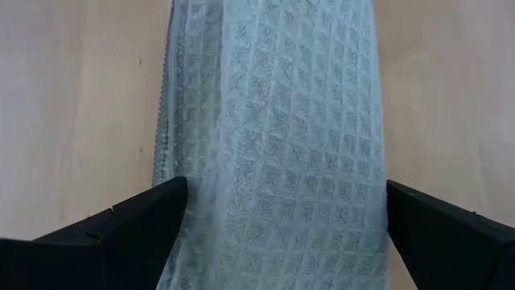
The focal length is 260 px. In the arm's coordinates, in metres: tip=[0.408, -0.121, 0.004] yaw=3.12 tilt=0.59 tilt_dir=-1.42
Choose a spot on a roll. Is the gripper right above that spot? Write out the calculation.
Roll: pixel (274, 121)
Spot straight below the gripper: (283, 193)
Gap right in the picture ≈ -0.001 m
Gap up in the picture ≈ 0.021 m
Picture right, in the arm's axes = (cos(yaw), sin(yaw)) = (cos(3.12), sin(3.12)) = (-1.000, 0.022)
Picture up, in the arm's axes = (-sin(yaw), cos(yaw)) = (-0.022, -1.000)
Move = gap right · picture right + gap up · picture up = -0.001 · (-1.000, 0.022) + 0.021 · (-0.022, -1.000) = (0.001, -0.021) m
Target = tip + move = (0.408, -0.121) + (0.001, -0.021) = (0.409, -0.142) m
Length of the move = √(0.001² + (-0.021)²) = 0.021 m
Lined up (within 0.02 m)? 0.021 ≥ 0.02, so no
